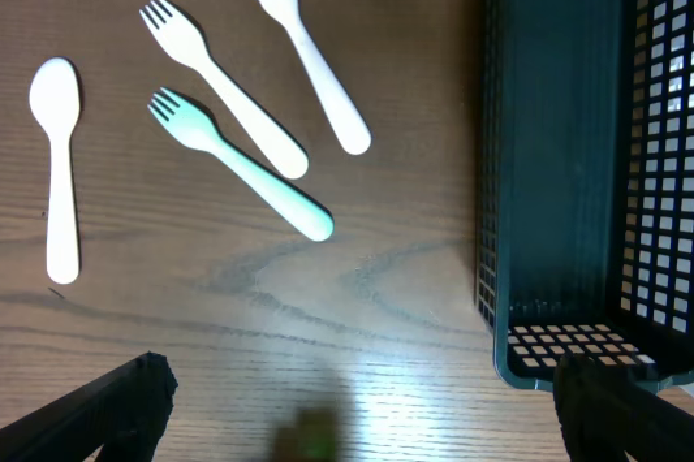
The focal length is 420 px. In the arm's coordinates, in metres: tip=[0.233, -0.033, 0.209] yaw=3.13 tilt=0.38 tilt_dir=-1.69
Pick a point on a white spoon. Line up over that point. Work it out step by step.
White spoon: pixel (52, 95)
Spot straight below the gripper: (344, 250)
Gap right in the image ~ -0.206 m
Gap up in the image ~ 0.109 m
Image right, in the arm's axes = (cos(yaw), sin(yaw)) = (cos(3.13), sin(3.13)) = (-1.000, 0.012)
Image up, in the arm's axes = (-sin(yaw), cos(yaw)) = (-0.012, -1.000)
Move = gap right * image right + gap up * image up = -0.206 * (-1.000, 0.012) + 0.109 * (-0.012, -1.000) = (0.205, -0.111) m
Goal = tip + move = (0.233, -0.033) + (0.205, -0.111) = (0.438, -0.144) m
Distance to move = sqrt(0.205**2 + (-0.111)**2) = 0.233 m
Lined up before moving (within 0.02 m)? 0.233 >= 0.02, so no
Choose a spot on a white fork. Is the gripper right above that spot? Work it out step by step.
White fork: pixel (177, 34)
Spot straight below the gripper: (344, 250)
Gap right in the image ~ -0.117 m
Gap up in the image ~ 0.151 m
Image right, in the arm's axes = (cos(yaw), sin(yaw)) = (cos(3.13), sin(3.13)) = (-1.000, 0.012)
Image up, in the arm's axes = (-sin(yaw), cos(yaw)) = (-0.012, -1.000)
Move = gap right * image right + gap up * image up = -0.117 * (-1.000, 0.012) + 0.151 * (-0.012, -1.000) = (0.115, -0.152) m
Goal = tip + move = (0.233, -0.033) + (0.115, -0.152) = (0.348, -0.185) m
Distance to move = sqrt(0.115**2 + (-0.152)**2) = 0.191 m
Lined up (within 0.02 m)? 0.191 >= 0.02, so no
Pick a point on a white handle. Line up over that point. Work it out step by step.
White handle: pixel (275, 143)
Spot straight below the gripper: (344, 250)
Gap right in the image ~ -0.050 m
Gap up in the image ~ 0.076 m
Image right, in the arm's axes = (cos(yaw), sin(yaw)) = (cos(3.13), sin(3.13)) = (-1.000, 0.012)
Image up, in the arm's axes = (-sin(yaw), cos(yaw)) = (-0.012, -1.000)
Move = gap right * image right + gap up * image up = -0.050 * (-1.000, 0.012) + 0.076 * (-0.012, -1.000) = (0.049, -0.077) m
Goal = tip + move = (0.233, -0.033) + (0.049, -0.077) = (0.282, -0.110) m
Distance to move = sqrt(0.049**2 + (-0.077)**2) = 0.091 m
Lined up before moving (within 0.02 m)? 0.091 >= 0.02, so no
